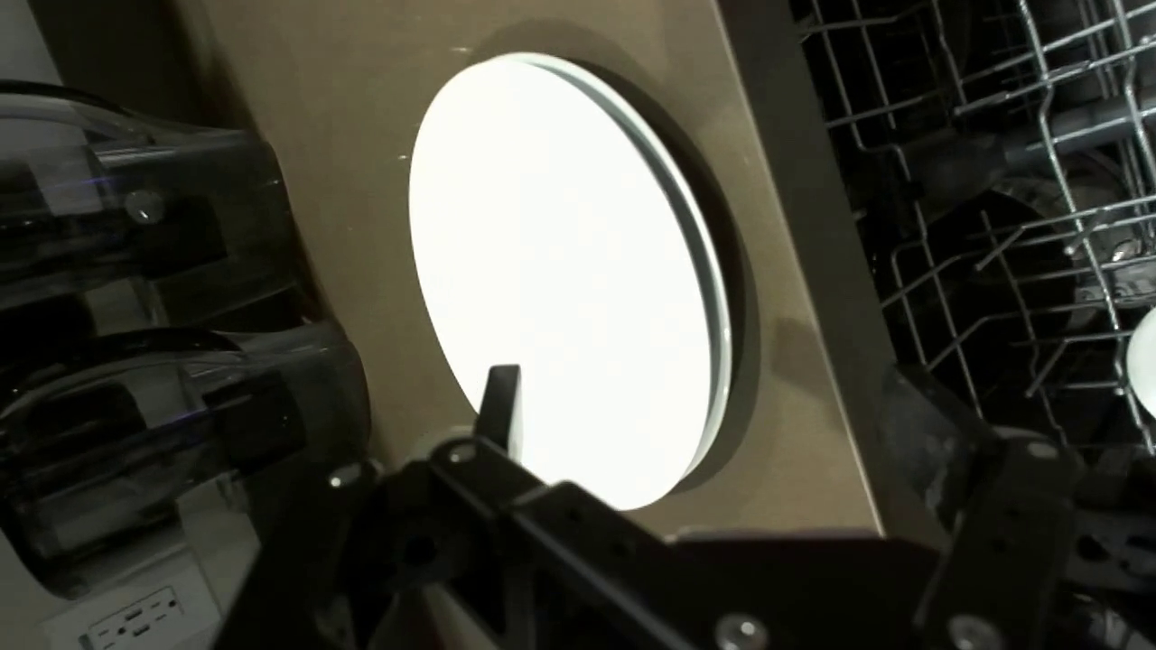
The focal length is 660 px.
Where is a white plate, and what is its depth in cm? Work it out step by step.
Location: (555, 260)
Opposite edges: (482, 63), (639, 506)
Apparent size = sqrt((639 - 482)^2 + (506 - 63)^2) = 470 px
True size: about 19.2 cm
Depth = focal length * true size / apparent size = 660 * 19.2 / 470 = 27.0 cm
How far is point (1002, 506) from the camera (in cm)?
9.4
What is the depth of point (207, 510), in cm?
55.4
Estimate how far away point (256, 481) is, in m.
0.57
